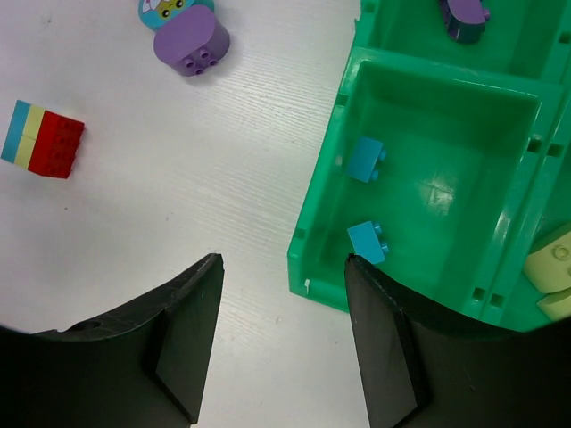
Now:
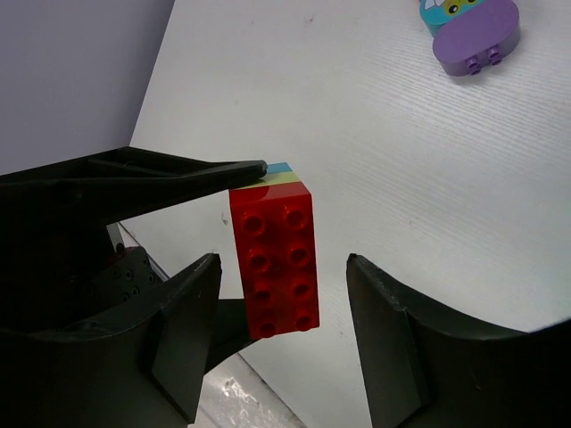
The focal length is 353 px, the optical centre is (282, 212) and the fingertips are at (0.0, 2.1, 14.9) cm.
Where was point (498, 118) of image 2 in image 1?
[223, 112]
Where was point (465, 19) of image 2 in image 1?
[176, 22]
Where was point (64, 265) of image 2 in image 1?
out of view
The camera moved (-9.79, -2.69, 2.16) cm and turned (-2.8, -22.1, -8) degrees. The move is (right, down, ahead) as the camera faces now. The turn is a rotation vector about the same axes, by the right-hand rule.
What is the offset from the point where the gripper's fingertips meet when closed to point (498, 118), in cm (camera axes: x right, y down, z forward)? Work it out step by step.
Same point in image 1: (223, 112)
Lens distortion: small
With the camera's turn undone = (223, 112) rotated by (2.8, 22.1, 8) degrees = (377, 93)
Shift in x = 377 - 498 = -121 px
Pixels from centre = 377 - 282 = 95 px
Depth = (focal length * move right - pixels from centre * move ahead) / shift = (353 * (-9.79) - 95 * 2.16) / (-121) = (-3455.87 - 205.2) / (-121) = -3661.07 / (-121) = 30.3 cm
Right of the camera ≈ 18.8 cm
Down from the camera ≈ -8.2 cm
From the fingertips = (right, down, depth) - fingertips = (18.8, -8.2, 30.3) - (0.0, 2.1, 14.9) = (18.8, -10.3, 15.4) cm
Between the fingers? no
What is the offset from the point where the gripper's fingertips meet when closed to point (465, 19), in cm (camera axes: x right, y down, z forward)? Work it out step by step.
Same point in image 1: (176, 22)
Lens distortion: small
With the camera's turn undone = (176, 22) rotated by (2.8, 22.1, 8) degrees = (342, 1)
Shift in x = 342 - 465 = -123 px
Pixels from centre = 342 - 282 = 60 px
Depth = (focal length * move right - pixels from centre * move ahead) / shift = (353 * (-9.79) - 60 * 2.16) / (-123) = (-3455.87 - 129.6) / (-123) = -3585.47 / (-123) = 29.2 cm
Right of the camera ≈ 15.4 cm
Down from the camera ≈ -16.3 cm
From the fingertips = (right, down, depth) - fingertips = (15.4, -16.3, 29.2) - (0.0, 2.1, 14.9) = (15.4, -18.4, 14.3) cm
Between the fingers? no
